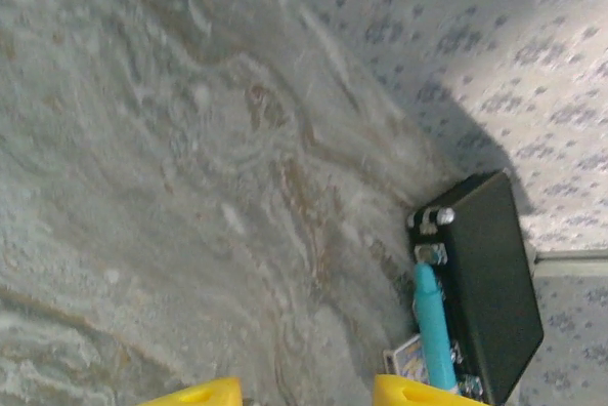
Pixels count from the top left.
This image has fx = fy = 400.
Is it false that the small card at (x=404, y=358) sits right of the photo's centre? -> no
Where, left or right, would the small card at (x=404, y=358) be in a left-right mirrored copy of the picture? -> left
